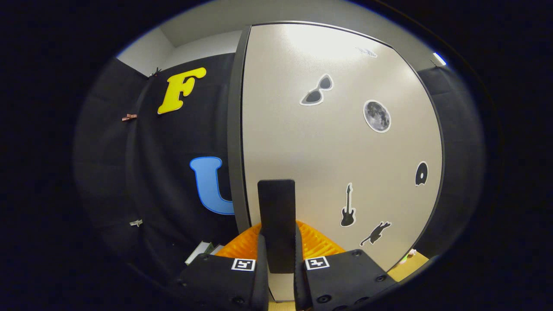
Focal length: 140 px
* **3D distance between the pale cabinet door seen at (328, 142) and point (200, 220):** 72.7 cm.
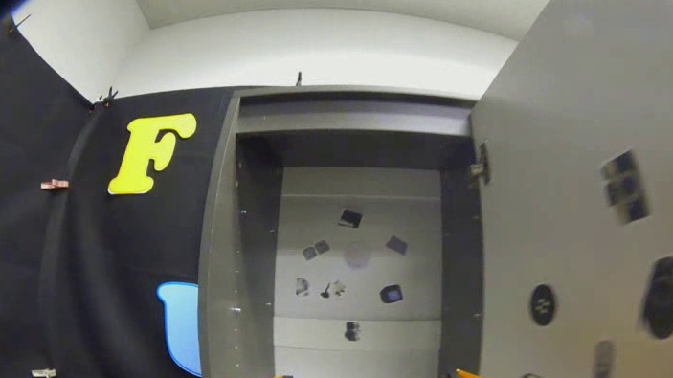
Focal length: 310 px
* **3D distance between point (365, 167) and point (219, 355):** 51.9 cm.
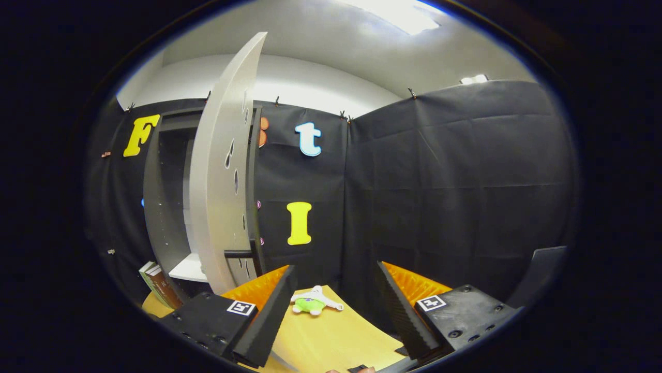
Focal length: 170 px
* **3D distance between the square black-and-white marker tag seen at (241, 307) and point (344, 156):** 146.4 cm.
